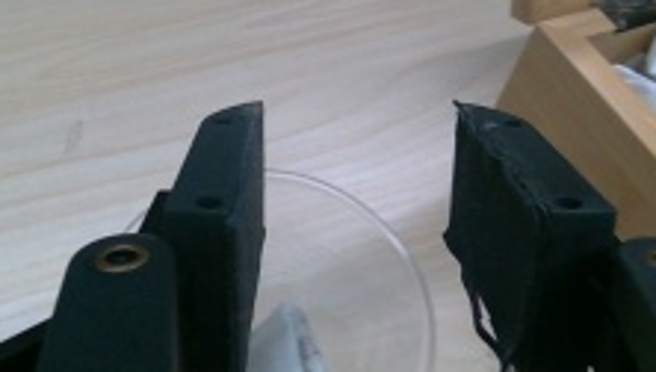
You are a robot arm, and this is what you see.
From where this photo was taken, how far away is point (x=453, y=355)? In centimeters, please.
approx. 23.5 centimeters
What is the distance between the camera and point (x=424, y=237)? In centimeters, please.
approx. 26.0 centimeters
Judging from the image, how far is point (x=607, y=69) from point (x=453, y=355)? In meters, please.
approx. 0.113 meters
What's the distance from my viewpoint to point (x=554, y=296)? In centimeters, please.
approx. 8.0 centimeters
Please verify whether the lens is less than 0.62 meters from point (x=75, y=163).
yes
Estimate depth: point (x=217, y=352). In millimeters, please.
approx. 80 millimeters
